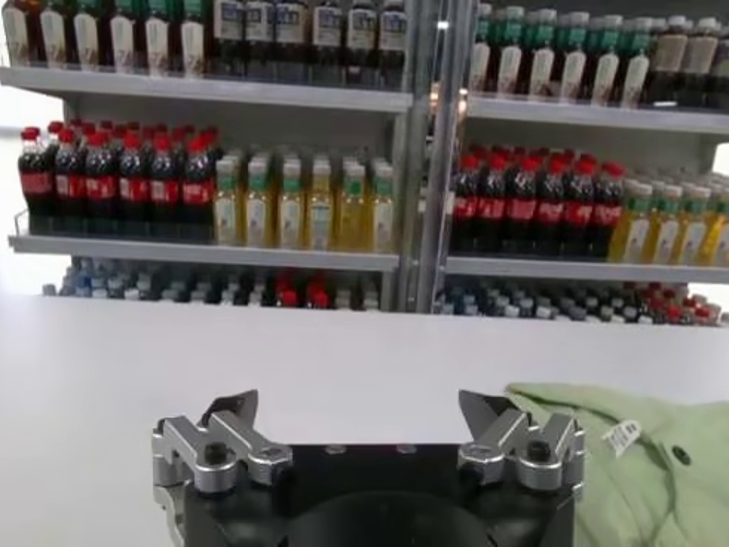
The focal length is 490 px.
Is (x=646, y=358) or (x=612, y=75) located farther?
(x=612, y=75)

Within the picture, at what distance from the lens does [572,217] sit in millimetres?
1196

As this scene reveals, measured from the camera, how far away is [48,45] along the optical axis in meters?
0.992

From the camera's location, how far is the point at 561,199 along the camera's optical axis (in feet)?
3.879

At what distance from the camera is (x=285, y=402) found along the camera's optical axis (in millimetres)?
420

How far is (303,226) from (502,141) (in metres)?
0.685

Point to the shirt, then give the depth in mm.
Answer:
(688, 461), 383 mm

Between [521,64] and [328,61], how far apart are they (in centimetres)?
43.7

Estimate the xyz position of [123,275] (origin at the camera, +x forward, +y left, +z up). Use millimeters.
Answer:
(1241, 631, -6)

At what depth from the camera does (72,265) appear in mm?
1309

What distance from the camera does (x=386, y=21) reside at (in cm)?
106.2

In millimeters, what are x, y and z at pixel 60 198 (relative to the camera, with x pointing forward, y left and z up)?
(1051, 683, 168)

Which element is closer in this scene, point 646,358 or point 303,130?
point 646,358

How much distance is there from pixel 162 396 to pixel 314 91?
803 millimetres

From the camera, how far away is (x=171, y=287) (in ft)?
4.085

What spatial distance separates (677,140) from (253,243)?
1308mm

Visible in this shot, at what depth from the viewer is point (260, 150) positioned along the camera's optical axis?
133.0 cm

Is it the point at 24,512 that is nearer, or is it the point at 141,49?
the point at 24,512
